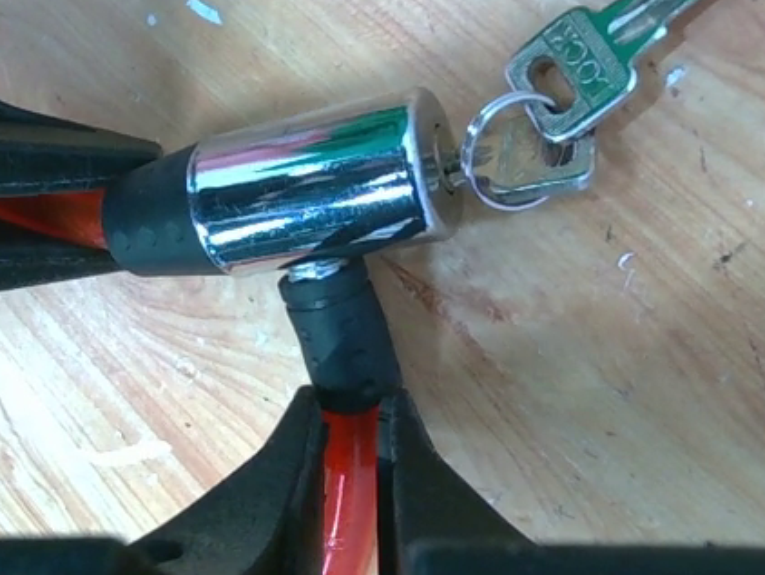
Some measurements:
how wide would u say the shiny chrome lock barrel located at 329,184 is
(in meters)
approx. 0.023 m

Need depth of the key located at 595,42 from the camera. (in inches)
approx. 4.5 in

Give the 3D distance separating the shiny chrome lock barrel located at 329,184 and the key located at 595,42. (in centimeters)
approx. 4.4 cm

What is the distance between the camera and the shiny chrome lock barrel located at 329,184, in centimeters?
approx. 11.8 cm

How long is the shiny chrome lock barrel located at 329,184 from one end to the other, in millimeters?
approx. 62 mm

